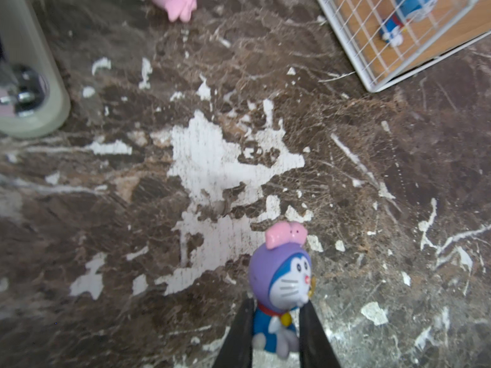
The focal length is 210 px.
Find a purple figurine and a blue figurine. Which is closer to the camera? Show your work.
Purple figurine: pixel (280, 262), depth: about 8.4 cm
Blue figurine: pixel (411, 13), depth: about 16.2 cm
Comparison: 8.4 < 16.2
Closer: purple figurine
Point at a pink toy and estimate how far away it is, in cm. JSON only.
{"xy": [284, 233], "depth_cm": 9.0}
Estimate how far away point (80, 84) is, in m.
0.127
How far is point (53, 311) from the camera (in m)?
0.107
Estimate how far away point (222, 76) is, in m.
0.154
